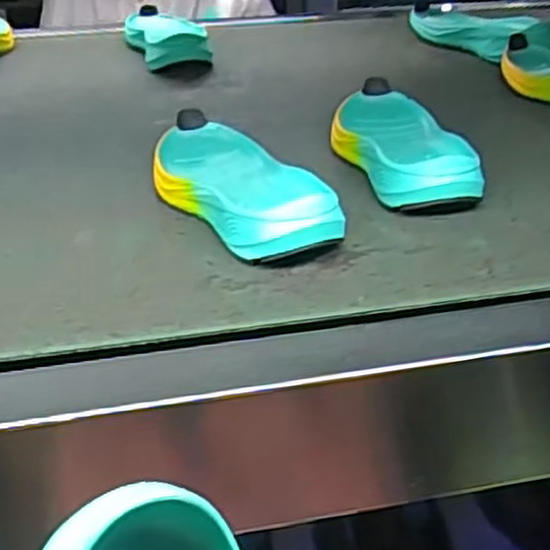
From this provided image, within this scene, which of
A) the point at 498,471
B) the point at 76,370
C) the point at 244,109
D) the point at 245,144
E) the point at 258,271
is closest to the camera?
the point at 76,370

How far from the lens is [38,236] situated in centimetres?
50.4

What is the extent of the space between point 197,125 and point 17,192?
0.493 ft

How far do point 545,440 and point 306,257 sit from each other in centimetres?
46.3

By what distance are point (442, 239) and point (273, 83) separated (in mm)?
361

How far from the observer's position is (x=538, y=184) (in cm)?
58.2

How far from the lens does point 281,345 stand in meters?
0.397

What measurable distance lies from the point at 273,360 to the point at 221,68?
552 millimetres

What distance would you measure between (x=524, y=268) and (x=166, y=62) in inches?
20.69

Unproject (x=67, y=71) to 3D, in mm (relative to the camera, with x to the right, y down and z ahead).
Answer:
(-231, -226, 867)

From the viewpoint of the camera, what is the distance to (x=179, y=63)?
0.853m

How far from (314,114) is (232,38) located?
312mm

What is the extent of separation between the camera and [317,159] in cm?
62.8

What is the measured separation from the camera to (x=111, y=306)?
43.3 centimetres

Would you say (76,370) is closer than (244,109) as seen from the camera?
Yes

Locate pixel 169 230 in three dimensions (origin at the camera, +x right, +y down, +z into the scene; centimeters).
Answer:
(-7.0, -3.0, 51.3)

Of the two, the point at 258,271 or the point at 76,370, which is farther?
the point at 258,271

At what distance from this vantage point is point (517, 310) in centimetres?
40.9

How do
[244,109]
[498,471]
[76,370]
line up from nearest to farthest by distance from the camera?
1. [76,370]
2. [244,109]
3. [498,471]

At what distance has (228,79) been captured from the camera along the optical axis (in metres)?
0.821

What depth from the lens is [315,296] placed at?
440mm

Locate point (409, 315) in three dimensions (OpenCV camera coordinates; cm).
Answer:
(7.4, 2.3, 42.2)

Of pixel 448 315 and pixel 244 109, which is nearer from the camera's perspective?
pixel 448 315
